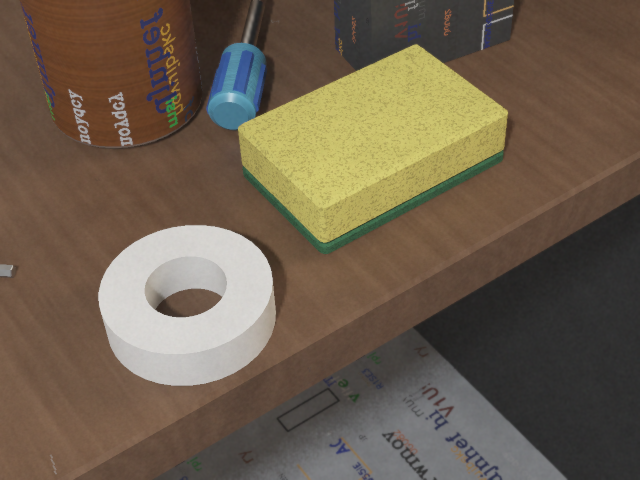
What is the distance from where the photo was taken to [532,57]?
55.0 cm

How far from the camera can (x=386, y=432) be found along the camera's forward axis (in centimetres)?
134.1

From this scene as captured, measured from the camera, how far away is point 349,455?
1.32 meters

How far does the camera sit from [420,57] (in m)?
0.50

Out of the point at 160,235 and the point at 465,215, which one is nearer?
the point at 160,235

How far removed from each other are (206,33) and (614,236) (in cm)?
55.3

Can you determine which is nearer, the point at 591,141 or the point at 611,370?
the point at 591,141

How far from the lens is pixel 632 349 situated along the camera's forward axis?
1060 millimetres

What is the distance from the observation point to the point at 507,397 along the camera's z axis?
132.0 centimetres

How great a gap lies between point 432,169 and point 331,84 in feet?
0.21

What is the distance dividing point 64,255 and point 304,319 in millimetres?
110

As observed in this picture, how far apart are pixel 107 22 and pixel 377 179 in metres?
0.13

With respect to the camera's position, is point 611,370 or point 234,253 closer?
point 234,253

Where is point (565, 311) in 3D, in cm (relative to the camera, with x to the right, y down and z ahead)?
(25.4, 7.4, 113.0)

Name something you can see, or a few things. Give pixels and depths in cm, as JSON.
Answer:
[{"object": "sponge", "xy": [371, 146], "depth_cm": 46.1}]

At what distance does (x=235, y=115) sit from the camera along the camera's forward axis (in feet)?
1.66

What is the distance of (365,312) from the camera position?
437 millimetres

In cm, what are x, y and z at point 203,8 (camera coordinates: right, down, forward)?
(-6.3, -12.6, 59.2)
